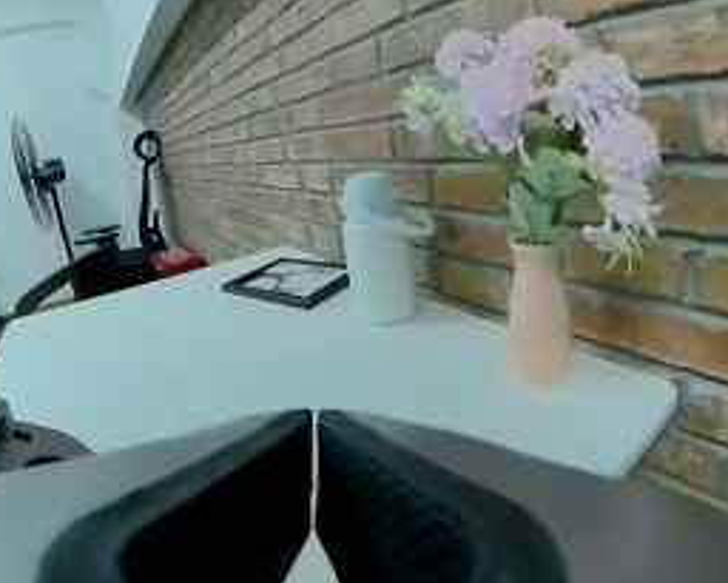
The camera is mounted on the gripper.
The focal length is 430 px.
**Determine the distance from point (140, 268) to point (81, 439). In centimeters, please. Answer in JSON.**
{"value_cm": 188.3}

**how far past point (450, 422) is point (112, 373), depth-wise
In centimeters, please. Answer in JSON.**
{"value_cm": 12.8}

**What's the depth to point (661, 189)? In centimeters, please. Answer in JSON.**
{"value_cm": 30.3}

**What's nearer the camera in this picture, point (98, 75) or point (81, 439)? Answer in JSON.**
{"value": "point (81, 439)"}

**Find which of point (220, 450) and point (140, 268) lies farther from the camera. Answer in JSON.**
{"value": "point (140, 268)"}

